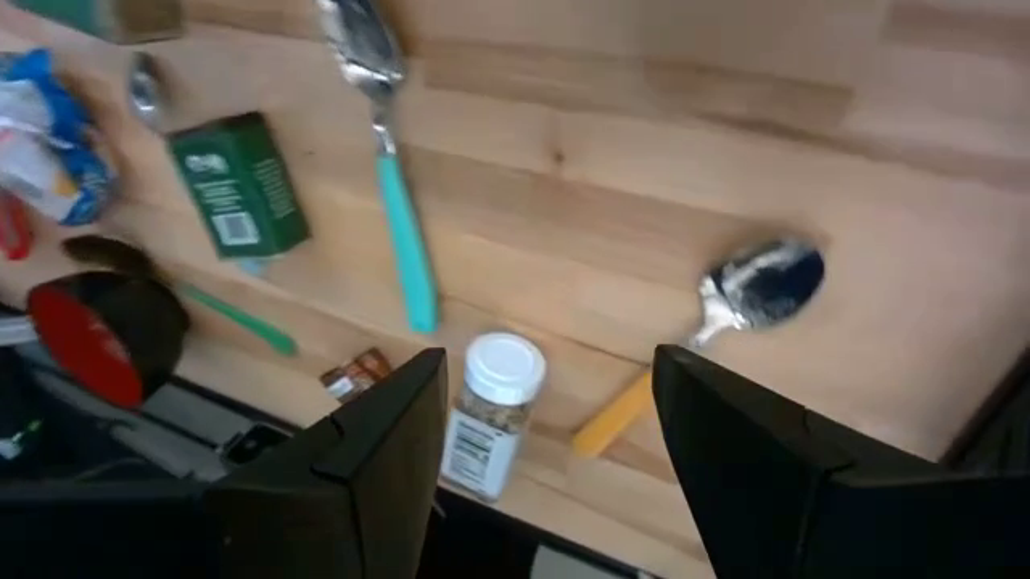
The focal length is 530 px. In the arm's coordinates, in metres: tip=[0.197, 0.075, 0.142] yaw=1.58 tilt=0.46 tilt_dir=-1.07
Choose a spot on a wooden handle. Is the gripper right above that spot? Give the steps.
Wooden handle: pixel (620, 412)
Where the gripper would land: (679, 154)
Gap right in the image ≈ -0.007 m
Gap up in the image ≈ -0.153 m
Image right, in the arm's axes = (cos(yaw), sin(yaw)) = (cos(1.58), sin(1.58)) = (-0.009, 1.000)
Image up, in the arm's axes = (-sin(yaw), cos(yaw)) = (-1.000, -0.009)
Move = gap right × image right + gap up × image up = -0.007 × (-0.009, 1.000) + (-0.153) × (-1.000, -0.009) = (0.153, -0.006) m
Goal = tip + move = (0.197, 0.075) + (0.153, -0.006) = (0.350, 0.069) m
Length of the move = √(0.153² + (-0.006)²) = 0.153 m
Lined up (within 0.02 m)? 0.153 ≥ 0.02, so no
